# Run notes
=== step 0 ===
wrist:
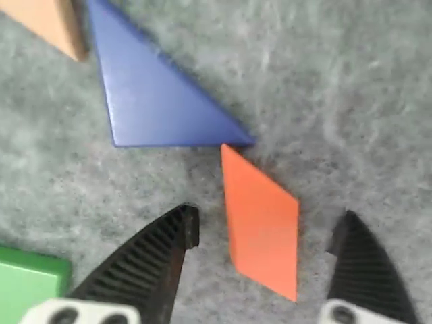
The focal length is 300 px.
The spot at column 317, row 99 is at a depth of 0.104 metres.
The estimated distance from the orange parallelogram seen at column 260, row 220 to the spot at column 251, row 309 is 0.052 metres.
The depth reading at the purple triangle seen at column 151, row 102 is 0.098 metres.
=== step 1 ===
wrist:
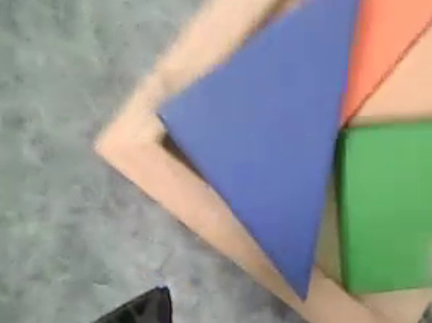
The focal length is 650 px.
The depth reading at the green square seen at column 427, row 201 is 0.134 metres.
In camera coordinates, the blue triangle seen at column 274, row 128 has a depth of 0.129 metres.
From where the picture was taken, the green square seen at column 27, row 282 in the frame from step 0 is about 0.119 metres away.
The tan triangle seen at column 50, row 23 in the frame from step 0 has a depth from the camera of 0.089 metres.
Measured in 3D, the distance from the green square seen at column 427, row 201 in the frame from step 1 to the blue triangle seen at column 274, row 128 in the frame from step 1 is 0.035 metres.
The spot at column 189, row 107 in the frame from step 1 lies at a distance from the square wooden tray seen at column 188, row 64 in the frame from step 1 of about 0.011 metres.
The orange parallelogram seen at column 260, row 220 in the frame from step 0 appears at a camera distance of 0.111 metres.
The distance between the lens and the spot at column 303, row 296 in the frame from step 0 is 0.135 metres.
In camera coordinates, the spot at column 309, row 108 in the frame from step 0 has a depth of 0.105 metres.
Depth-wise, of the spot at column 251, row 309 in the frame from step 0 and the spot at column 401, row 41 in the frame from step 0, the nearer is the spot at column 401, row 41 in the frame from step 0.
